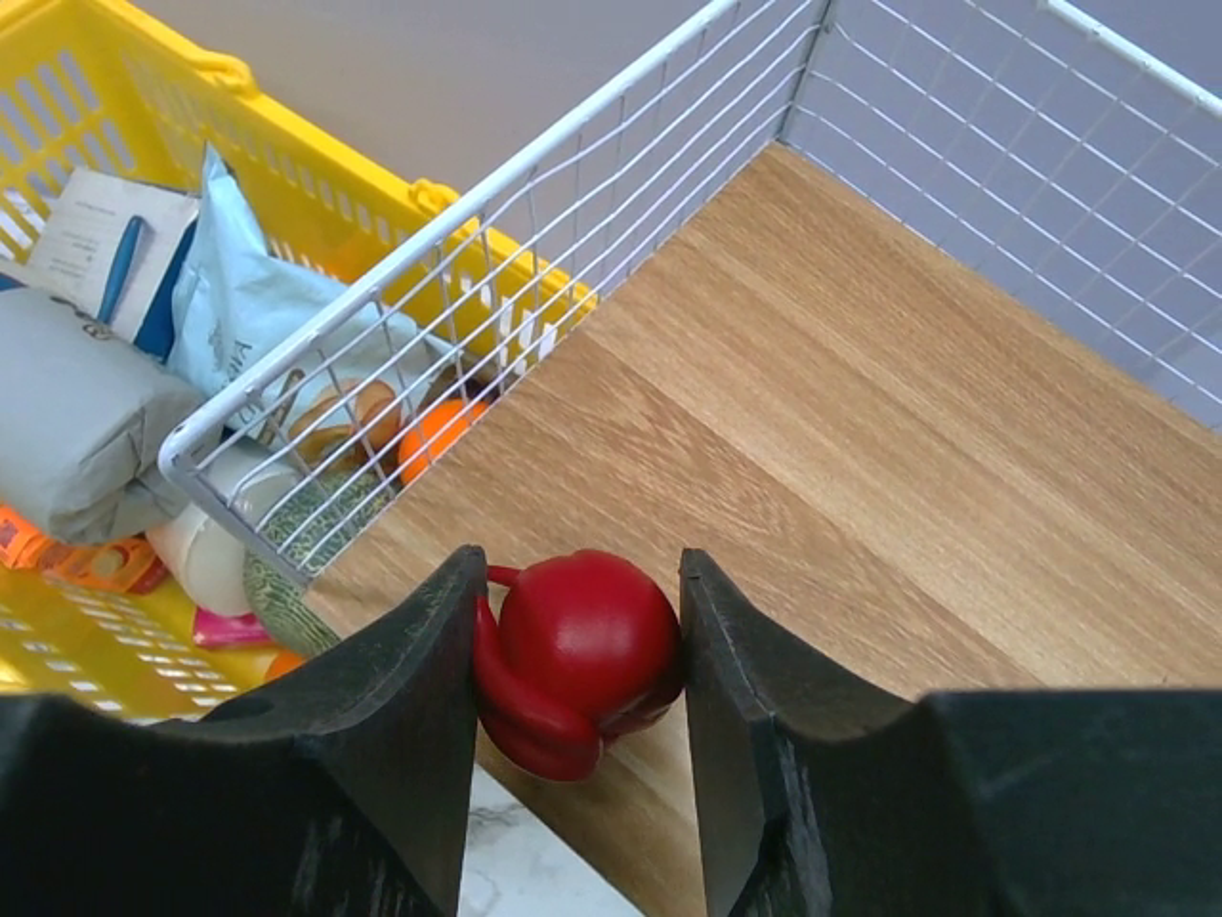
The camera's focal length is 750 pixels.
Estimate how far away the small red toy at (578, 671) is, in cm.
12.8
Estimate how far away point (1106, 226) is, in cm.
19.0
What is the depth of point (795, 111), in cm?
22.9
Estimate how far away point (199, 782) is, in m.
0.047
